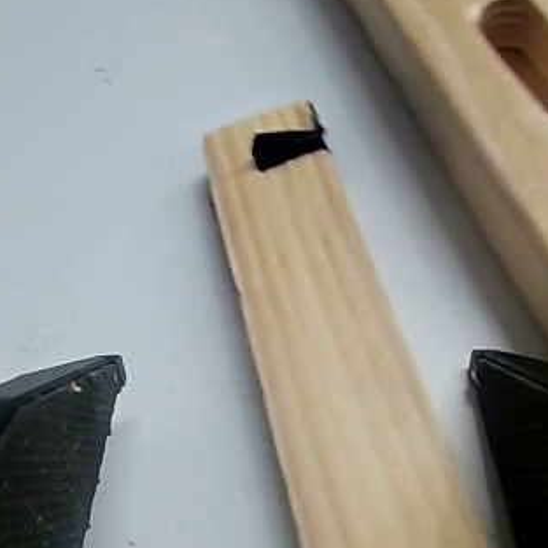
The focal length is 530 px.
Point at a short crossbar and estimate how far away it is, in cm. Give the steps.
Location: (351, 456)
Opposite edges: (276, 446), (432, 405)
Apparent size = √((432 - 276)² + (446 - 405)²) = 161 px
Actual size ≈ 2.6 cm
Distance = focal length × actual size / apparent size = 530 × 2.6 / 161 = 8.6 cm
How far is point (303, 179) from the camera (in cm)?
10.8
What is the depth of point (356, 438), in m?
0.086
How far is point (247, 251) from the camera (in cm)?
10.4
